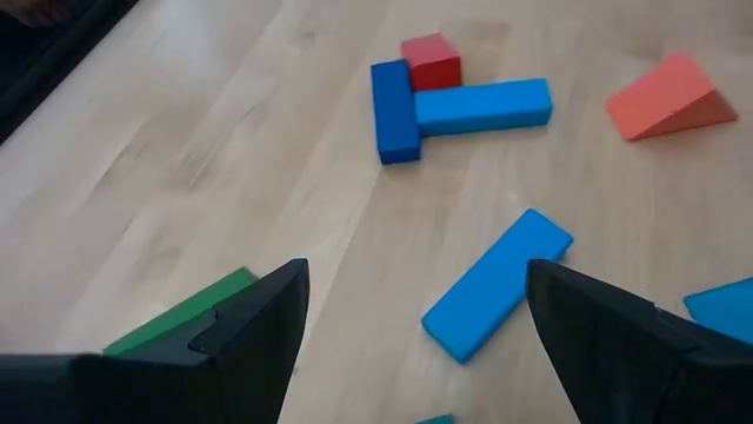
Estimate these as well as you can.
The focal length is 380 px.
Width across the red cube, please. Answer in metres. About 0.030 m.
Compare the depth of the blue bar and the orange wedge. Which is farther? The orange wedge.
